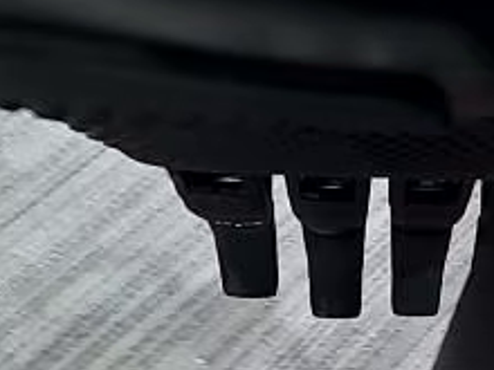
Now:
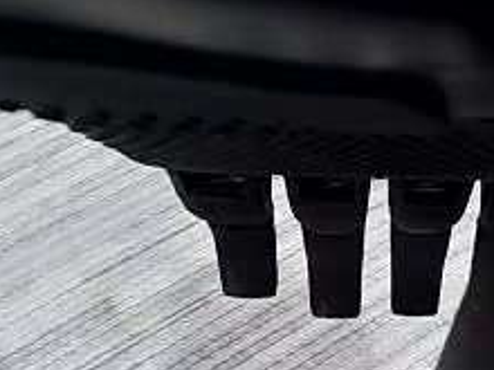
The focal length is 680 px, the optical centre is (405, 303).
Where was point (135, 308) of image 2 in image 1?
out of view
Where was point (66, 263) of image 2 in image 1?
out of view
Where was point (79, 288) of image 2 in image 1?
out of view
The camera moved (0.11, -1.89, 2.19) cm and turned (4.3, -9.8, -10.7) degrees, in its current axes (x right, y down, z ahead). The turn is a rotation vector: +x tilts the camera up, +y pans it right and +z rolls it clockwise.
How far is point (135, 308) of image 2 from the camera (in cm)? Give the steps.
Same point in image 1: out of view, so can't triangulate
Estimated depth ≈ 58.1 cm
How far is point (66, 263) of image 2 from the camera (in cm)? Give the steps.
Same point in image 1: out of view, so can't triangulate
Estimated depth ≈ 58.5 cm
